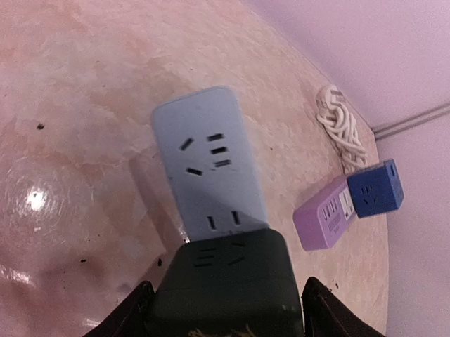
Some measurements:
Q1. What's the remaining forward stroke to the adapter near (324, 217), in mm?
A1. 130 mm

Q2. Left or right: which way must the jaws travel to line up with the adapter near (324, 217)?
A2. Right

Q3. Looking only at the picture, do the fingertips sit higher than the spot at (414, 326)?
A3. Yes

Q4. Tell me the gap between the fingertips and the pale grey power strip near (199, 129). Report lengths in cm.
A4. 7.4 cm

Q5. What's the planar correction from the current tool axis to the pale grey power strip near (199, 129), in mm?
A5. Left 13 mm, up 53 mm

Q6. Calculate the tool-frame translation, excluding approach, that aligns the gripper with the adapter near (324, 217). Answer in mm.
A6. Right 101 mm, down 63 mm

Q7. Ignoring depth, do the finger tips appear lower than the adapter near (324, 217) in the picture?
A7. Yes

